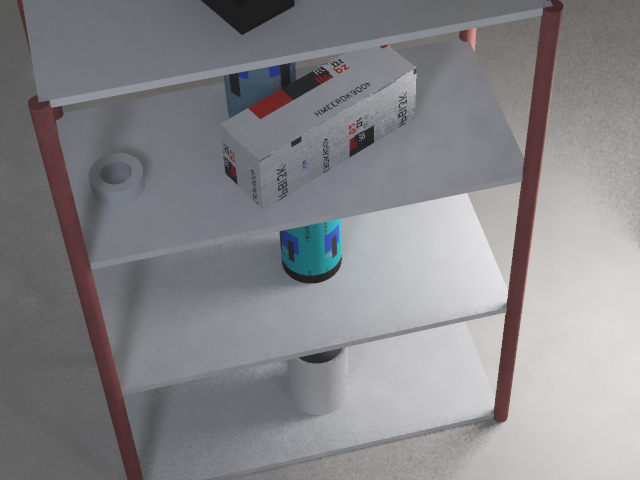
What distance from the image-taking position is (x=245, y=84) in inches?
54.97

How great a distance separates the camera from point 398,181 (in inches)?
55.27

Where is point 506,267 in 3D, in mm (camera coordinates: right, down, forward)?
(254, 38, 1902)

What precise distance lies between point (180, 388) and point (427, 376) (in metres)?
0.32

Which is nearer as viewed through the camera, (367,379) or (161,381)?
(161,381)

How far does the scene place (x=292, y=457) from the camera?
67.31 inches

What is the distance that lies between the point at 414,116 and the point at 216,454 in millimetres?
522

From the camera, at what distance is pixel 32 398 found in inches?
70.36

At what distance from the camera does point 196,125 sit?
1463 mm

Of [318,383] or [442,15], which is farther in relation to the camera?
[318,383]

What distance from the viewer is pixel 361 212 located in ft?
4.55

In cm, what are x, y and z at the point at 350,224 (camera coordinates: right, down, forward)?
(3.6, -1.8, 165.8)

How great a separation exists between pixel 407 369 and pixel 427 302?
0.23 meters

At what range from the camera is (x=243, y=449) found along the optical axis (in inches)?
67.67

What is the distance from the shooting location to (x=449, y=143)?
1.44 metres

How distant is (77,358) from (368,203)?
23.73 inches

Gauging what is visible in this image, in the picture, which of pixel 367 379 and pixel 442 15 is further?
pixel 367 379
